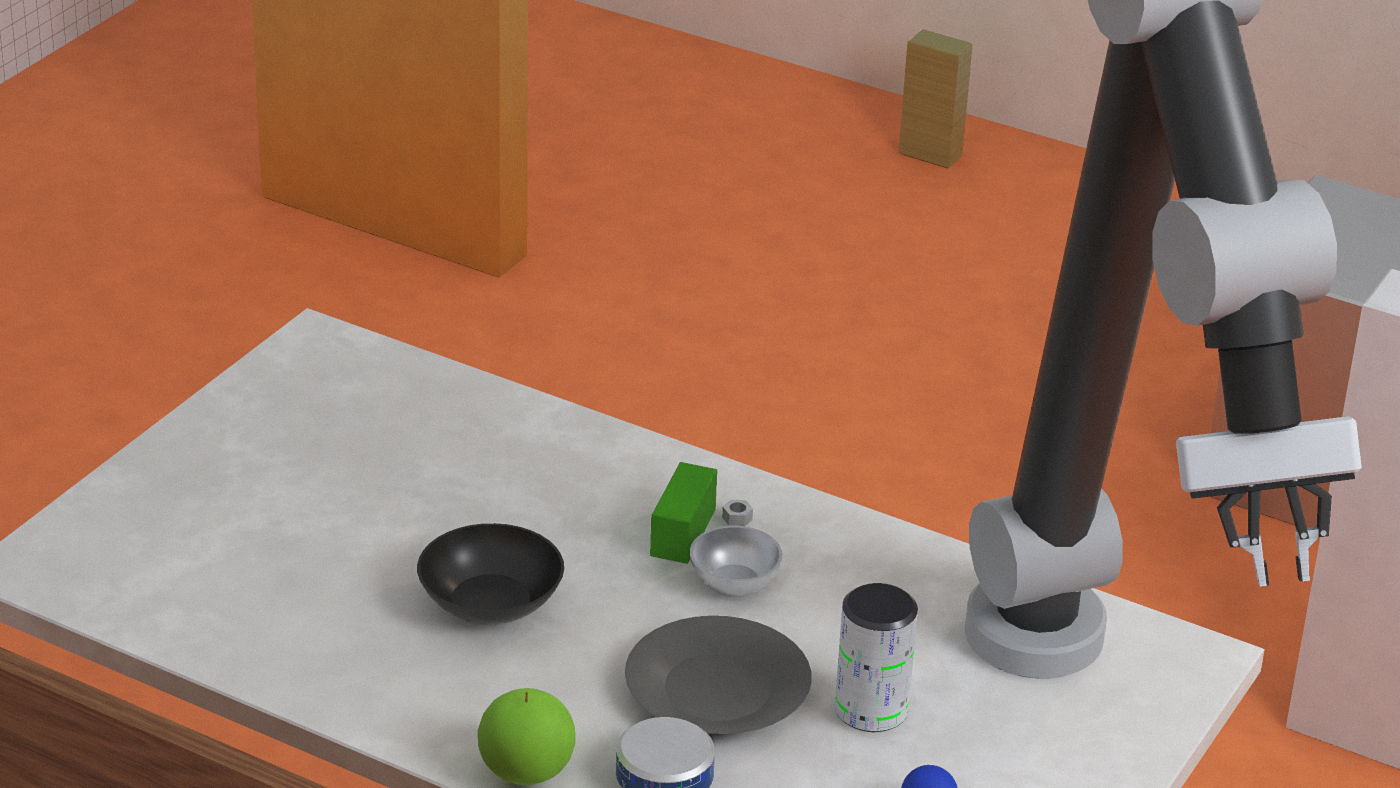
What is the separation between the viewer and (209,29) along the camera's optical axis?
5.644 meters

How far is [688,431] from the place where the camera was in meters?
4.623

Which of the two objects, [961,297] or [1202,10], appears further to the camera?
[961,297]

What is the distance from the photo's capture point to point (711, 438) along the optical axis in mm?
4610

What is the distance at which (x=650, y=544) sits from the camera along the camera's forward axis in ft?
9.637

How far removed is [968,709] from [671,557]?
1.114 ft

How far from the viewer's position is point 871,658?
105.95 inches

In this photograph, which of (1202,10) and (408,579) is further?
(408,579)

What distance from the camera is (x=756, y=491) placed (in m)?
3.040

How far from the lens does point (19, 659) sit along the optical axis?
2.353 meters

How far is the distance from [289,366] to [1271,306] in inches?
47.39

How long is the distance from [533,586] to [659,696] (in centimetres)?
19.6

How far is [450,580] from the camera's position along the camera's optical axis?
9.477 ft

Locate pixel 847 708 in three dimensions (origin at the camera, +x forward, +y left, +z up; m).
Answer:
(2.734, -0.130, -0.278)

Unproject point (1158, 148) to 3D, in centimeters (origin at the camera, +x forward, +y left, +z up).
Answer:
(246.2, -36.5, 19.5)

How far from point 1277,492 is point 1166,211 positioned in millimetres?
2153

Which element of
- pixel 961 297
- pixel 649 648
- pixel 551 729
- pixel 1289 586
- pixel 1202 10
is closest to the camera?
pixel 1202 10
